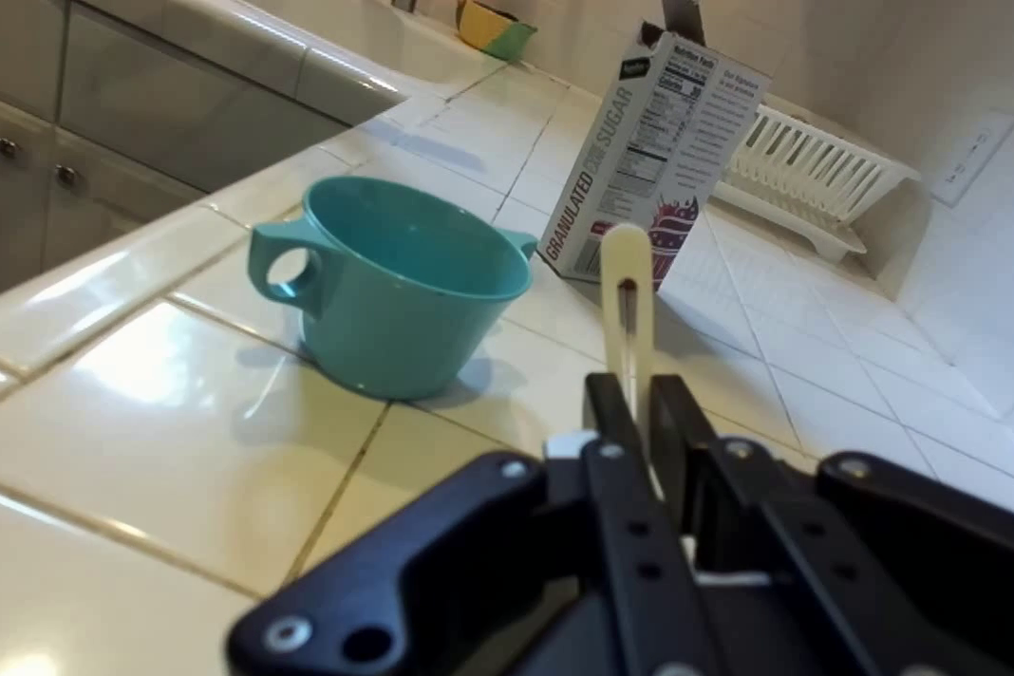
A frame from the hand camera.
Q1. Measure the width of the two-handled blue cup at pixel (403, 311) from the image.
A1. Around 9.2 centimeters.

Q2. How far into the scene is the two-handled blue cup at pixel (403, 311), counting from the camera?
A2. Around 25.0 centimeters.

